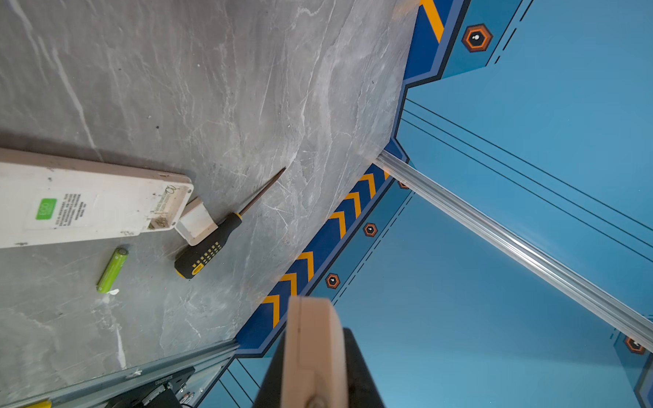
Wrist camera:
So how far away from us is the green battery seen at (112, 269) in this picture? Use inches. Digits only.
Answer:
8.7
So how far away from us is the spot at pixel (597, 182) in this picture? Use inches. Digits only.
Answer:
18.6
So how far away from us is the spot at pixel (209, 263) in this picture? Use inches. Digits only.
Answer:
14.1
So how far away from us is the black-and-yellow screwdriver seen at (209, 249) in this picture? Use inches. Digits only.
Answer:
11.6
So how far away from us is the spot at pixel (360, 79) in this picture? Use inches. Digits only.
Answer:
16.2
So how far away from us is the spot at pixel (584, 43) in this picture? Use inches. Digits only.
Answer:
13.4
